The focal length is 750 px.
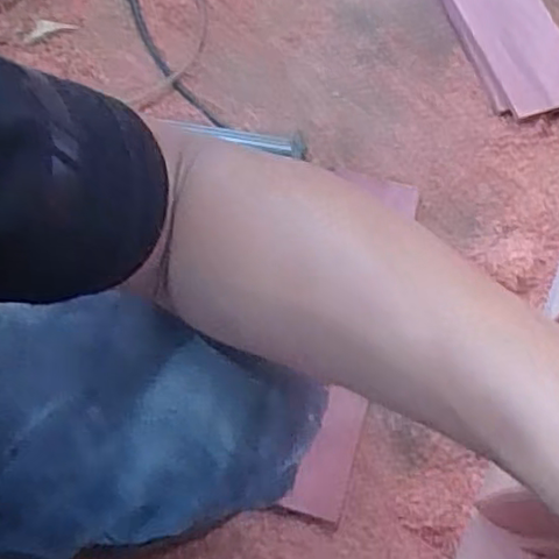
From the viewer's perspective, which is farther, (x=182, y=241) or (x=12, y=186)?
(x=182, y=241)

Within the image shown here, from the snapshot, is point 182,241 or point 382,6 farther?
point 382,6

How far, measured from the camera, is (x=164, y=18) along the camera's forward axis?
0.90m

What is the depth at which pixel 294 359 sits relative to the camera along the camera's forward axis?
1.035 feet

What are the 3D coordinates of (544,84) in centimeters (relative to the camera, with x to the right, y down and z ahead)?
(29.8, -22.0, 82.4)

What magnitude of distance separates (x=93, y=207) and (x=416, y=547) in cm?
51.1

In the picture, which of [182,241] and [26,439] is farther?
[26,439]

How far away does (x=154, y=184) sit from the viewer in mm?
305

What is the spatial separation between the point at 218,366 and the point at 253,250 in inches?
3.15

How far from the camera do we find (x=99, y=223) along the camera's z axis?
28.7 centimetres

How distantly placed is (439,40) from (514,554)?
1.890ft

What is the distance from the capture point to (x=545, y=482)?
0.22m

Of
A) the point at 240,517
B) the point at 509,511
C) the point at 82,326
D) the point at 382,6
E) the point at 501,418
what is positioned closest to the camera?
the point at 501,418

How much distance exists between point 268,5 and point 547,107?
1.159ft

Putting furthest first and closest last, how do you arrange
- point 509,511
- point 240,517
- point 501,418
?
1. point 240,517
2. point 509,511
3. point 501,418

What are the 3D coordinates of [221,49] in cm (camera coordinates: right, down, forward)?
(-6.8, -27.1, 88.3)

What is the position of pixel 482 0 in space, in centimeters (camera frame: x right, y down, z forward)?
(24.4, -33.6, 88.0)

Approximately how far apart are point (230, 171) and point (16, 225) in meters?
0.09

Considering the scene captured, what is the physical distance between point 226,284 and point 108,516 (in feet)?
0.50

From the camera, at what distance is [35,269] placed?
290 mm

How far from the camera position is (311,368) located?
0.31 m

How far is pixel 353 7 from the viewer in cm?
89.6

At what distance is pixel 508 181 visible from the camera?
2.608ft
